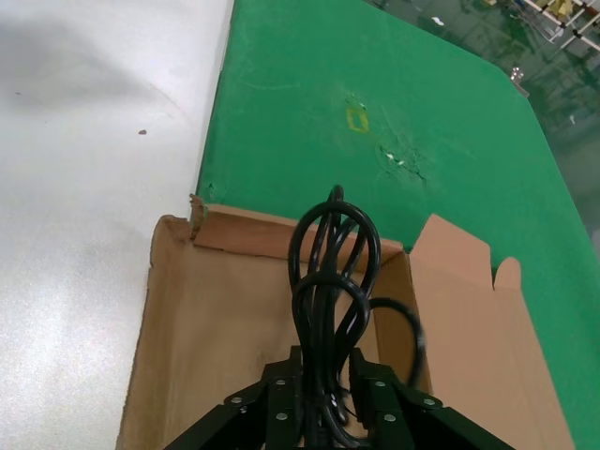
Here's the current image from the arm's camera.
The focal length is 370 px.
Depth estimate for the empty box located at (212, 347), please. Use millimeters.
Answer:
269 millimeters
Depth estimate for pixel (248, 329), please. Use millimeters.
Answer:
287 millimeters
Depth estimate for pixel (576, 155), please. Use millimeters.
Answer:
2840 millimeters
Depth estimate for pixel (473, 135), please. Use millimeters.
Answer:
580 millimeters
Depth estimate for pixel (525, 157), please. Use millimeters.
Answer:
620 millimeters
